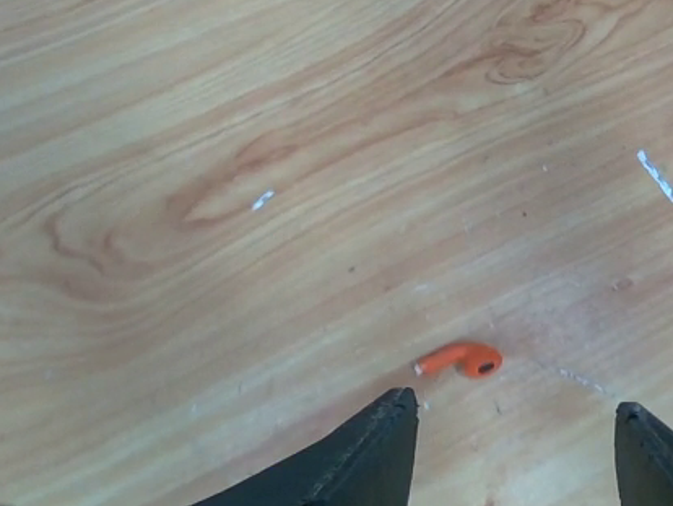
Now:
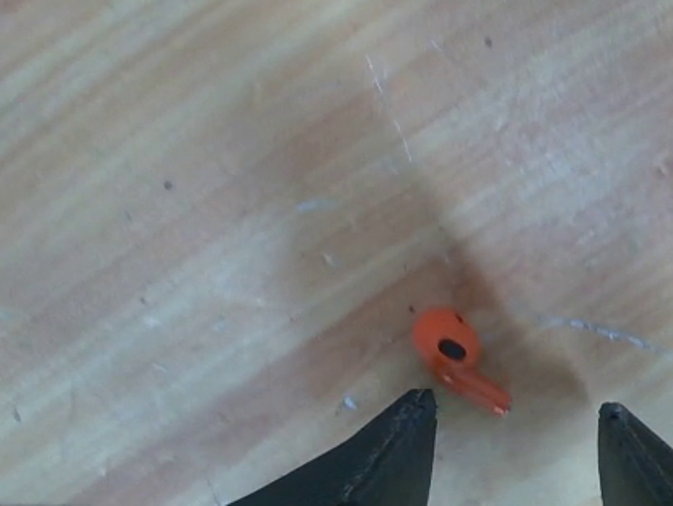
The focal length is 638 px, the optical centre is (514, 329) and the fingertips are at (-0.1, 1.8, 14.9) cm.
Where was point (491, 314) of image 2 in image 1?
[515, 360]
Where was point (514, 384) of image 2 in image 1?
[525, 404]
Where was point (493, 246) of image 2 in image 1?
[519, 320]
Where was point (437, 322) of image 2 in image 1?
[483, 360]
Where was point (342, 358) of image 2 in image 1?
[425, 377]
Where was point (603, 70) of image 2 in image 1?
[583, 233]
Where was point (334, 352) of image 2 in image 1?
[421, 372]
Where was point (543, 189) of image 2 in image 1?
[549, 291]
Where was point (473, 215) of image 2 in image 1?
[509, 302]
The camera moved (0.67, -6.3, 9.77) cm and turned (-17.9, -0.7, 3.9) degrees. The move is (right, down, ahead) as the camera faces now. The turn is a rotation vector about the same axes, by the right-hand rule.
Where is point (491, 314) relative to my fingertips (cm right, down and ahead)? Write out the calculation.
In image 1: (515, 360)
Lens distortion: small
With the camera's turn undone = (515, 360) rotated by (17.9, 0.7, -3.9) degrees = (518, 156)
Shift in y = 156 − 314 = -158 px
Pixels from centre = 156 − 329 = -173 px
Depth = (focal length × move down − pixels from centre × move ahead) ÷ shift = (638 × (-6.3) − (-173) × 9.77) ÷ (-158) = (-4019.4 − (-1690.21)) ÷ (-158) = -2329.19 ÷ (-158) = 14.7 cm
Right of the camera = (x − centre x) × depth ÷ focal length = (491 − 514) × 14.7 ÷ 638 = -0.5 cm
Down from the camera = (y − centre y) × depth ÷ focal length = (314 − 329) × 14.7 ÷ 638 = -0.3 cm
From the fingertips = (right, down, depth) − fingertips = (-0.5, -0.3, 14.7) − (-0.1, 1.8, 14.9) = (-0.4, -2.1, -0.2) cm
Between the fingers? no
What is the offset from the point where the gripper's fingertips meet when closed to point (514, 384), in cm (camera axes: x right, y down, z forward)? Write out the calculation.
In image 1: (525, 404)
Lens distortion: small
With the camera's turn undone = (525, 404) rotated by (17.9, 0.7, -3.9) degrees = (531, 202)
Shift in y = 202 − 384 = -182 px
Pixels from centre = 202 − 329 = -127 px
Depth = (focal length × move down − pixels from centre × move ahead) ÷ shift = (638 × (-6.3) − (-127) × 9.77) ÷ (-182) = (-4019.4 − (-1240.79)) ÷ (-182) = -2778.61 ÷ (-182) = 15.3 cm
Right of the camera = (x − centre x) × depth ÷ focal length = (514 − 514) × 15.3 ÷ 638 = 0.0 cm
Down from the camera = (y − centre y) × depth ÷ focal length = (384 − 329) × 15.3 ÷ 638 = 1.3 cm
From the fingertips = (right, down, depth) − fingertips = (0.0, 1.3, 15.3) − (-0.1, 1.8, 14.9) = (0.1, -0.5, 0.4) cm
Between the fingers? maybe
